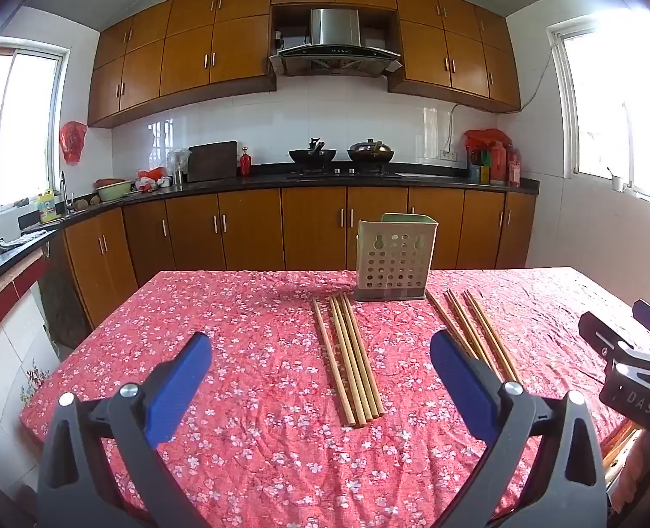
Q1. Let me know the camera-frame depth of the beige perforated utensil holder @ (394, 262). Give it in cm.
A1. 41.9

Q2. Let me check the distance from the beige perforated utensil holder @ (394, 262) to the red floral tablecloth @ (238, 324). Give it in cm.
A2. 26.5

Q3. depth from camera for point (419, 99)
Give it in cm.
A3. 171.7

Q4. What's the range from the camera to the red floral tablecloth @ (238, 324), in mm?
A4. 377

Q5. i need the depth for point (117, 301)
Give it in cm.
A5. 128.3

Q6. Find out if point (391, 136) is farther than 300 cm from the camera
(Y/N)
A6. N.

